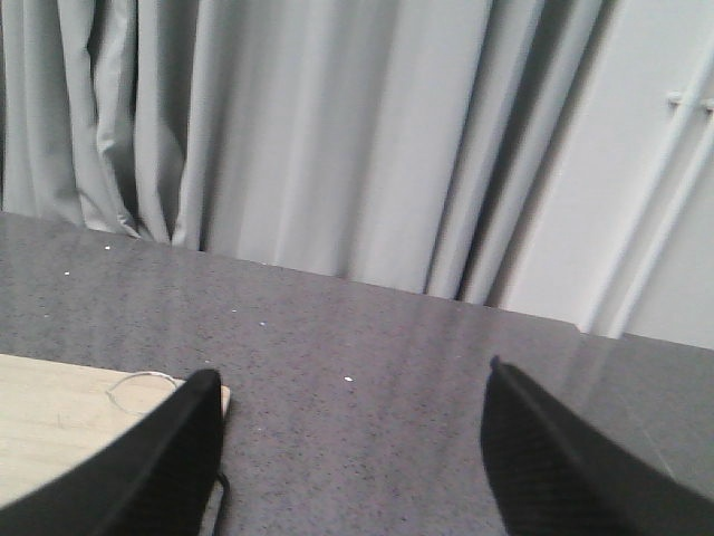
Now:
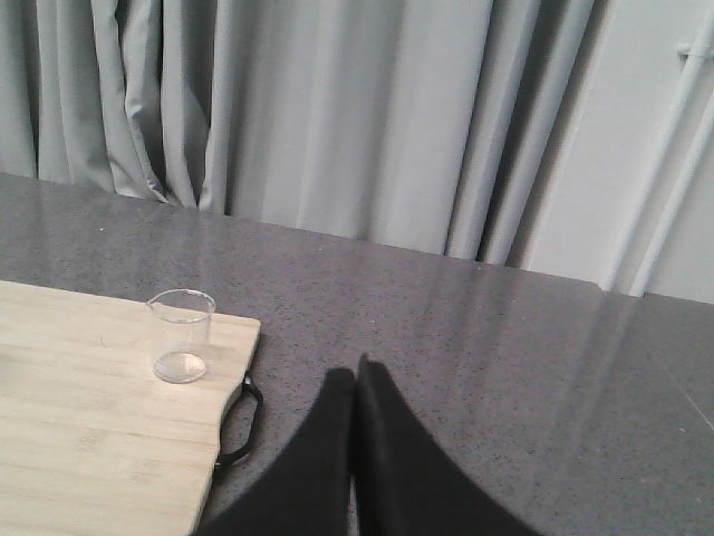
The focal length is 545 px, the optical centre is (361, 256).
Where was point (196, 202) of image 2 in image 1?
[170, 237]
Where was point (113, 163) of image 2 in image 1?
[82, 195]
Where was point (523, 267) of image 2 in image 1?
[504, 306]
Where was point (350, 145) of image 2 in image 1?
[329, 183]
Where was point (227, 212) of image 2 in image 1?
[201, 247]
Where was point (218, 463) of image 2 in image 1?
out of view
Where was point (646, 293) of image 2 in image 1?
[625, 334]
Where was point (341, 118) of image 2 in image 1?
[320, 157]
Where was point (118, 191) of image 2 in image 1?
[87, 224]
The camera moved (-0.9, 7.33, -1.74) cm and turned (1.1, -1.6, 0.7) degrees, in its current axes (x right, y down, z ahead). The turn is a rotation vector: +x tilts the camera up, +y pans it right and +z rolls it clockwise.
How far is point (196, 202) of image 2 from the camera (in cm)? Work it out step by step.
Match in image 1: (170, 237)
Lens distortion: small
Without the rotation = (170, 237) rotated by (-1.1, 1.6, -0.7) degrees = (187, 250)
Parallax in y = 250 - 202 = 48 px
Pixels from centre = 250 - 256 = -6 px
Depth = (focal length * move down - pixels from centre * move ahead) / parallax = (545 * 7.33 - (-6) * (-1.74)) / 48 = (3994.85 - 10.44) / 48 = 3984.41 / 48 = 83.0 cm
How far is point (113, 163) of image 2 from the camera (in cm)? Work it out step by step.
Match in image 1: (82, 195)
Lens distortion: small
Without the rotation = (82, 195) rotated by (-1.1, 1.6, -0.7) degrees = (101, 210)
Parallax in y = 210 - 163 = 47 px
Pixels from centre = 210 - 256 = -46 px
Depth = (focal length * move down - pixels from centre * move ahead) / parallax = (545 * 7.33 - (-46) * (-1.74)) / 47 = (3994.85 - 80.04) / 47 = 3914.81 / 47 = 83.3 cm
